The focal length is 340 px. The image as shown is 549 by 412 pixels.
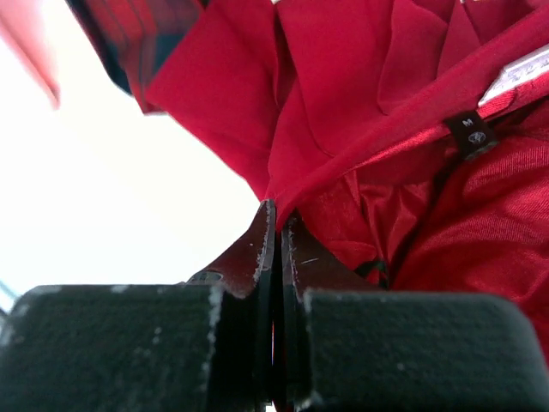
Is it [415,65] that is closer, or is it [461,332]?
[461,332]

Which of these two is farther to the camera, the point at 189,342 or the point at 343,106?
the point at 343,106

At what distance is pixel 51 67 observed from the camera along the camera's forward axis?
1.021 ft

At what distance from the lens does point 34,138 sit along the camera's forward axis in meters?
0.30

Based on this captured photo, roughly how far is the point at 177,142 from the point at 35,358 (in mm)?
306

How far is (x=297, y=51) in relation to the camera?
0.25m

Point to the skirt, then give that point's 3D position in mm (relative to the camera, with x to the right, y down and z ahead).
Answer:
(360,103), at (61, -78, 248)

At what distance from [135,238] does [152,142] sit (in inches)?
3.62

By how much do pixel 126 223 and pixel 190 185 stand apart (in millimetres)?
65

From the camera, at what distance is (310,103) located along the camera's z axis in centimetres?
24.7

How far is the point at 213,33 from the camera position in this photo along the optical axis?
26.9 cm

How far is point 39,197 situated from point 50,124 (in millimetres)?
70

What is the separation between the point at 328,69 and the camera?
9.93 inches

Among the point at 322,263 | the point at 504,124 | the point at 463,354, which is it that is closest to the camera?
the point at 463,354

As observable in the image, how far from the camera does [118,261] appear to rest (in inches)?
11.21

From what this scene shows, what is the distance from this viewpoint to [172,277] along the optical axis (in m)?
0.29

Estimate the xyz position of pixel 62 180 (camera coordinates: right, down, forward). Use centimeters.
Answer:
(-19.3, -2.5, 29.6)

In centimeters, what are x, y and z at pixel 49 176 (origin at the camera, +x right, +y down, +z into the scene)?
(-20.4, -2.8, 29.6)
